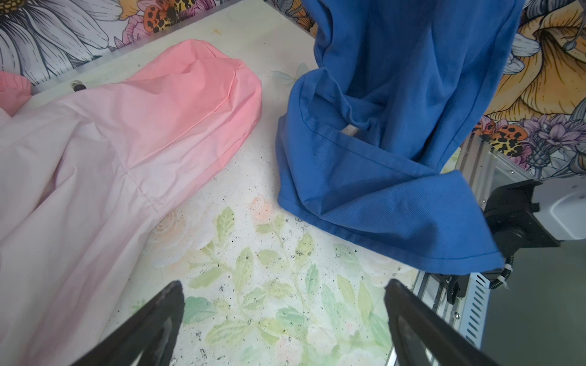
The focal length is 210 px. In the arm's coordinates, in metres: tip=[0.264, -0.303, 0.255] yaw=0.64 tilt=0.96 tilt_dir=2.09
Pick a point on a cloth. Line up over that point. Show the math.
Cloth: at (436, 83)
Where the gripper would land: (256, 293)
Error right in the picture ≈ 0.175 m
Error up in the picture ≈ 0.193 m
Picture right, in the arm's axes = (cos(yaw), sin(yaw)) = (cos(0.64), sin(0.64)) = (0.802, 0.597)
Picture up, in the arm's axes = (-sin(yaw), cos(yaw)) = (-0.597, 0.802)
Move = error right * picture right + error up * picture up = 0.175 * (0.802, 0.597) + 0.193 * (-0.597, 0.802) = (0.025, 0.259) m
Goal = tip + move = (0.264, -0.303) + (0.025, 0.259) = (0.289, -0.044) m
Distance to move = sqrt(0.025^2 + 0.259^2) = 0.260 m
Lined up to begin with (within 0.02 m)? 0.260 >= 0.02, so no
